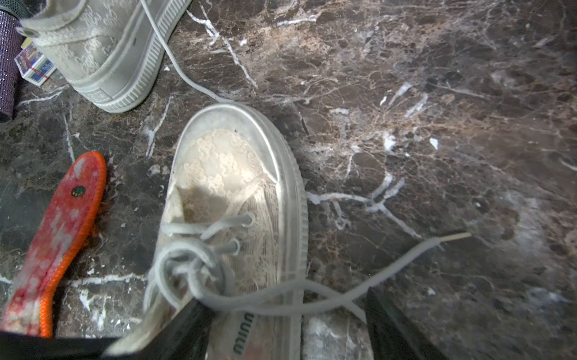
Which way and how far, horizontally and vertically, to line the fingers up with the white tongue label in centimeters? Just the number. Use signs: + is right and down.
-2.3, 1.8

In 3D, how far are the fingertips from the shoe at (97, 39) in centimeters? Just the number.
27.1

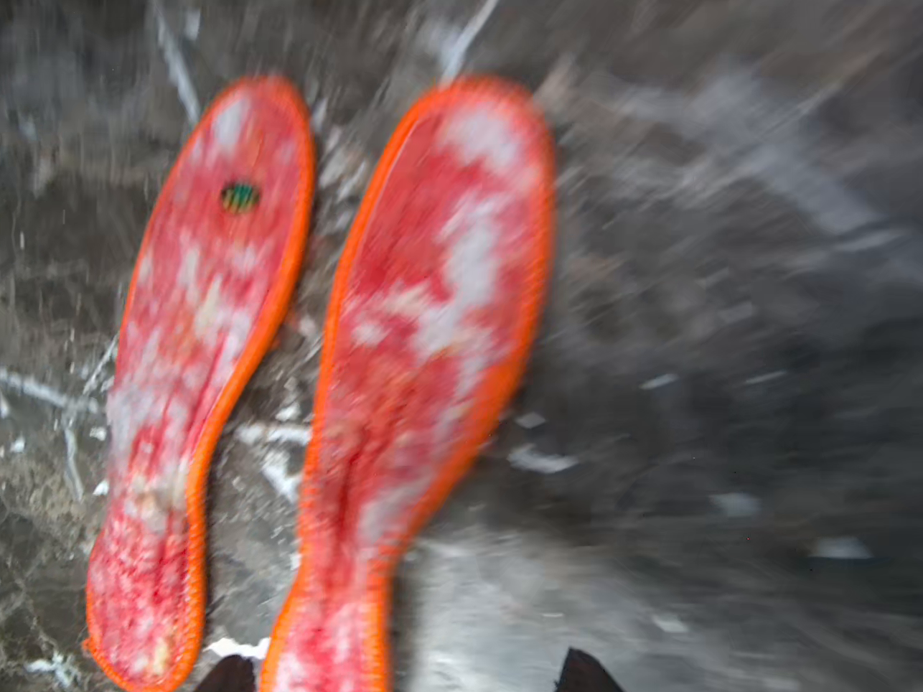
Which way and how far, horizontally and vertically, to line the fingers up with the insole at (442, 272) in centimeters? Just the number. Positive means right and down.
1.4, -5.0

